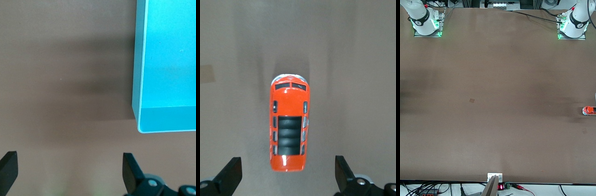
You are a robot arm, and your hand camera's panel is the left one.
Query: Relative to where the hand is now, is the box @ (179, 45) left or right?
Result: Right
Query: As seen by the hand camera, should the hand move up or down to line up on the box @ (179, 45)?
Result: Up
Query: Along the tool's pointing axis, how far past the tip is the box @ (179, 45)?
Result: 271 mm
